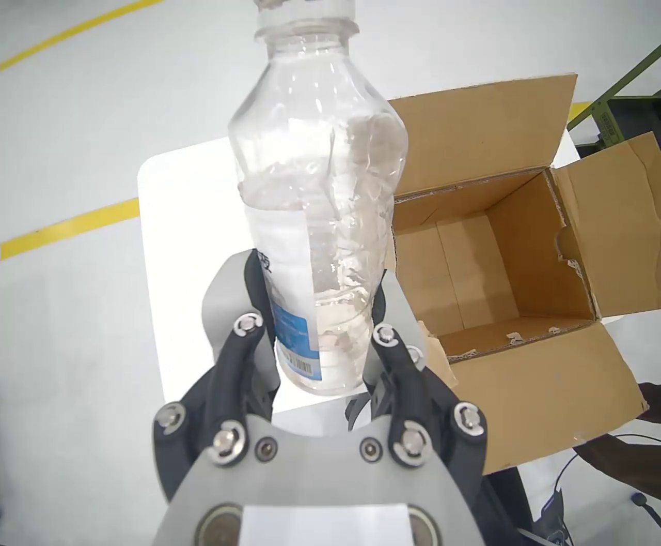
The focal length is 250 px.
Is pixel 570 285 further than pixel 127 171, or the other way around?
pixel 127 171

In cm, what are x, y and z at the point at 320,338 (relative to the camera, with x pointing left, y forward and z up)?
(0.0, 10.9, -2.8)

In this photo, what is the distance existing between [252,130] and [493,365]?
35.9cm

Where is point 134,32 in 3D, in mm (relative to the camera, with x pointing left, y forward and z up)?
(1162, 1359, 1498)

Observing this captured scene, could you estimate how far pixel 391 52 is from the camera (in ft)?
4.271

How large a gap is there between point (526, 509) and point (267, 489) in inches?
41.42

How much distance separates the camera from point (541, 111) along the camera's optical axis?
0.297 meters

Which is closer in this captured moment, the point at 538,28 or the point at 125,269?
the point at 125,269

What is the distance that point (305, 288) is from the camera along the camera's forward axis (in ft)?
0.311

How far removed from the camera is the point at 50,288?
1.138 meters

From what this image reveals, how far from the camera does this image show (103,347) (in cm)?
109.5

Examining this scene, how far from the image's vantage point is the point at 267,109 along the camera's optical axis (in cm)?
7.2

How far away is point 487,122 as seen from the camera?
0.970ft

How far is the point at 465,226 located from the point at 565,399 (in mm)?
337

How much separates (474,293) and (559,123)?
0.299 meters

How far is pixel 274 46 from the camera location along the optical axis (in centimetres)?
7.2

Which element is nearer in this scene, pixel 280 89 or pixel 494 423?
pixel 280 89

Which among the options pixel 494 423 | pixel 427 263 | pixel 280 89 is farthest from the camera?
pixel 427 263

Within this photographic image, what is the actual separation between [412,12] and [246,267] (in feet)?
6.789

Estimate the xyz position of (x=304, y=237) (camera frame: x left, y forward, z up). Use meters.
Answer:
(0.006, 0.083, 0.013)

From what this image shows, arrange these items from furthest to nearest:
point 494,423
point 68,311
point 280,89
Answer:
1. point 68,311
2. point 494,423
3. point 280,89

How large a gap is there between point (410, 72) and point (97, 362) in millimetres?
2147

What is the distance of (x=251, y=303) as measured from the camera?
0.326 feet
